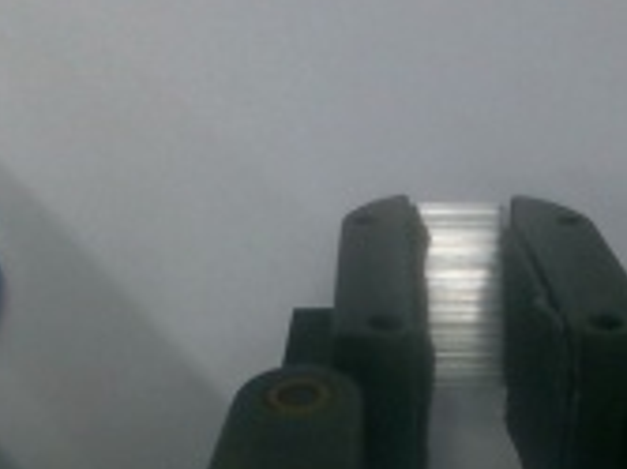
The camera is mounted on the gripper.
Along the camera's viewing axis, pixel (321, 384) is 7.0 cm out.
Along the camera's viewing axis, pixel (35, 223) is 13.4 cm out.
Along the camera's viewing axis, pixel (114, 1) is 14.3 cm out.
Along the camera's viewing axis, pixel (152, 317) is 12.6 cm out.
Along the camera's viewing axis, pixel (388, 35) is 13.3 cm out.
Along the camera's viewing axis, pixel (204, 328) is 12.5 cm out.
